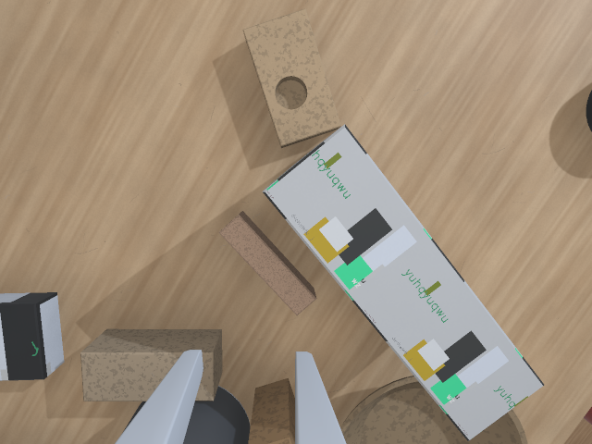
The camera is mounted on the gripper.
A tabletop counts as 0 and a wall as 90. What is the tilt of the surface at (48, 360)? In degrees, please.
90 deg
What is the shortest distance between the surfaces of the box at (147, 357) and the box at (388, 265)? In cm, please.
7.9 cm
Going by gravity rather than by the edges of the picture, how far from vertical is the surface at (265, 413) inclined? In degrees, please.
0 deg
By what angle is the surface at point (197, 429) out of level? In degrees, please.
90 deg
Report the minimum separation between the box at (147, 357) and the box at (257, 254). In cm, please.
4.4 cm
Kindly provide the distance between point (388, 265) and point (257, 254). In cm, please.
8.8 cm
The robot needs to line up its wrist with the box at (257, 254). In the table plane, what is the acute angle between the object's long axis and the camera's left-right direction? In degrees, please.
48 deg
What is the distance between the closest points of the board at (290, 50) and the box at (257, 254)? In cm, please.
4.2 cm
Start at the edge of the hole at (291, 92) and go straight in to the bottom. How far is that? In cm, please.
0.9 cm
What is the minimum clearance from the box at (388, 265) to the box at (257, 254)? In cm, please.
2.0 cm
